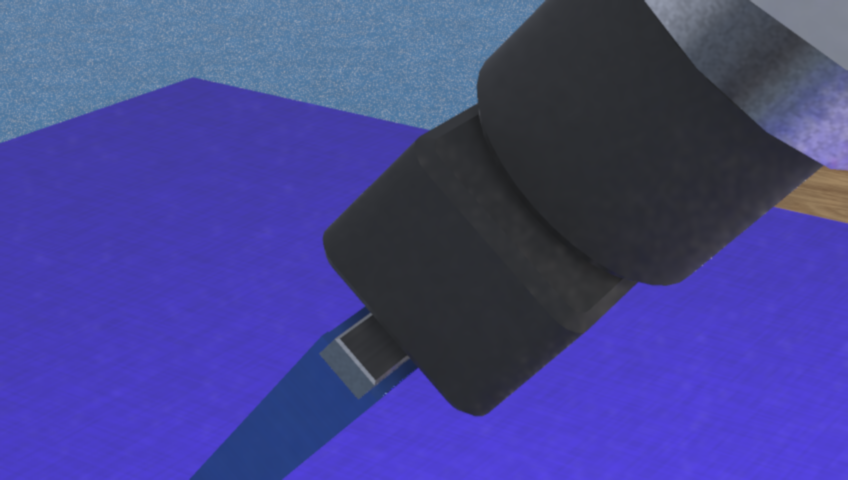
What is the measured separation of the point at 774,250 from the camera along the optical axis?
1.316 metres

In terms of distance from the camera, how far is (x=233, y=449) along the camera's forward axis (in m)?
0.370

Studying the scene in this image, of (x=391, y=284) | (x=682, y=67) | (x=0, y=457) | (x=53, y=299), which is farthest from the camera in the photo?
(x=53, y=299)

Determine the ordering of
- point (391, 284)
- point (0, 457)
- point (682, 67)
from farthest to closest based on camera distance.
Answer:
point (0, 457) → point (391, 284) → point (682, 67)

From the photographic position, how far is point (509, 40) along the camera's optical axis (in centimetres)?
34.8

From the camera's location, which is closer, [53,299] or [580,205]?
[580,205]

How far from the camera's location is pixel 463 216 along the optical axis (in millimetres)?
327

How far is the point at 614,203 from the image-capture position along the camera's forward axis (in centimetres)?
32.7

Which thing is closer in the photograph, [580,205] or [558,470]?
[580,205]

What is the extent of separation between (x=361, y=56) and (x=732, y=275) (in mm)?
3667

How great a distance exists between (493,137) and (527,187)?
0.012 meters

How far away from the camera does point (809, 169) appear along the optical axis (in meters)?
0.329

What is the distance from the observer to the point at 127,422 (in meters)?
1.029

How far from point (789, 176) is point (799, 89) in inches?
1.19

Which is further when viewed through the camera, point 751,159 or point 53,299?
point 53,299

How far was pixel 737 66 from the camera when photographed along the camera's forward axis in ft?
0.988

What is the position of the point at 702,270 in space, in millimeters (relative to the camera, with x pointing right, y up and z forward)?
(199, -22, 1275)

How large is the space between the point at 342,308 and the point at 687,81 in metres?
0.888

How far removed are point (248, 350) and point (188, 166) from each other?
14.15 inches

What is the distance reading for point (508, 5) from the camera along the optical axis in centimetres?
547.0

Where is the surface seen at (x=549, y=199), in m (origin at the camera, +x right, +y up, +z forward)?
(0.023, 0.008, 0.331)

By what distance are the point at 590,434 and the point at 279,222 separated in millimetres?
389

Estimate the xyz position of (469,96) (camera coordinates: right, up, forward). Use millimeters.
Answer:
(116, 366, 4553)
